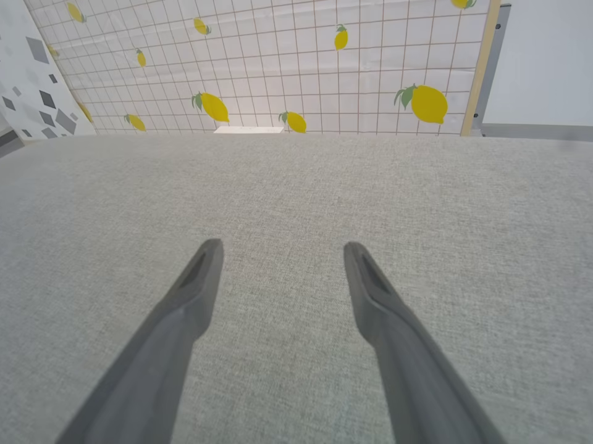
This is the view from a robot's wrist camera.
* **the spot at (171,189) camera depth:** 25.6 centimeters.
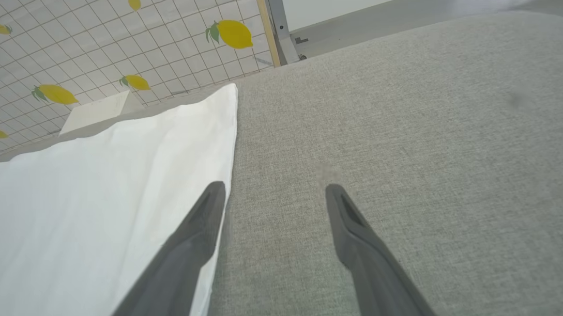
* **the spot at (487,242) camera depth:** 12.8 centimeters.
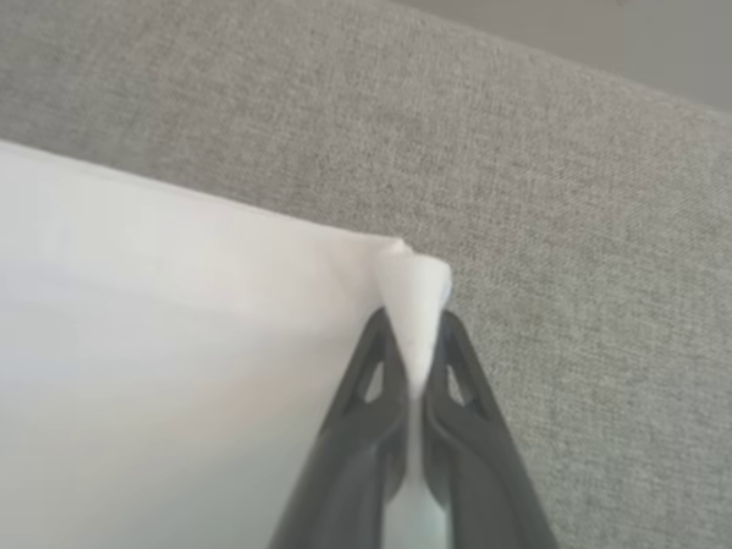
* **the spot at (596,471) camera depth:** 11.2 centimeters.
